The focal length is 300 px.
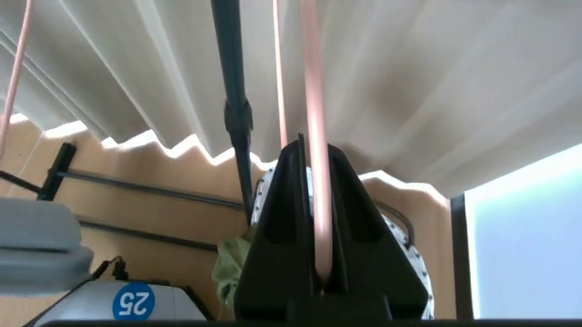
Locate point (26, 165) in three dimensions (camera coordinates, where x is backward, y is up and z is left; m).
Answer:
(-0.995, 0.001, 0.891)

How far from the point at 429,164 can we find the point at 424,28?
587mm

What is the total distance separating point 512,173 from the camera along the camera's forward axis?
86.8 cm

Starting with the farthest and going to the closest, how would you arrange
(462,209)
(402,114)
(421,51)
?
(462,209), (402,114), (421,51)

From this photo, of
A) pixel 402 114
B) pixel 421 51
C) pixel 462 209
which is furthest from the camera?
pixel 462 209

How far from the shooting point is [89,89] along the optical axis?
2.554 ft

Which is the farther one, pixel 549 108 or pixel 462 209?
pixel 462 209

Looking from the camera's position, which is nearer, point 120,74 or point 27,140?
point 120,74

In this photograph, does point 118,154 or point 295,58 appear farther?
point 118,154

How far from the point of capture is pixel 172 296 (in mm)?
696

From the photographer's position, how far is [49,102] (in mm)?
863

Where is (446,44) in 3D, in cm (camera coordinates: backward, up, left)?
(-57.7, 24.1, -30.9)

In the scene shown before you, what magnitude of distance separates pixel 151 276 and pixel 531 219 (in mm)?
1140

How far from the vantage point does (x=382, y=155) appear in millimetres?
1047

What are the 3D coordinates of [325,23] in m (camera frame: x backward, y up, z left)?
(-0.544, 0.264, -0.067)

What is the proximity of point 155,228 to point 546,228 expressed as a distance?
1147mm

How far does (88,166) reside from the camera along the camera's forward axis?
101.6 cm

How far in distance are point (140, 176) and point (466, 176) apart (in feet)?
3.632

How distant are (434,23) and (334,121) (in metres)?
0.377

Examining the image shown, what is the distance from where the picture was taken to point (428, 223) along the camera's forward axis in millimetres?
1132

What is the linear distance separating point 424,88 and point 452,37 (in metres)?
0.166

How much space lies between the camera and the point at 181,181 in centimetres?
103.3

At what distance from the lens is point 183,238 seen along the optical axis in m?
0.974
